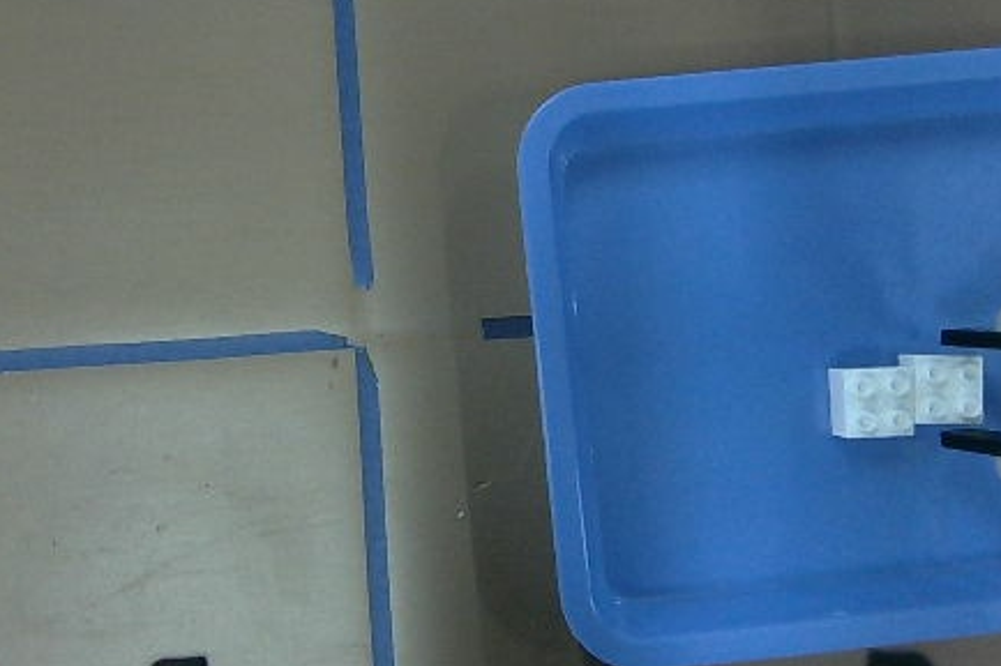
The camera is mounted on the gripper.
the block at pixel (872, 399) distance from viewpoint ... 493 millimetres
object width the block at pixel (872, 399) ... 37 millimetres
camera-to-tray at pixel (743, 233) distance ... 514 millimetres
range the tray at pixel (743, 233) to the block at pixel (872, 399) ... 97 millimetres
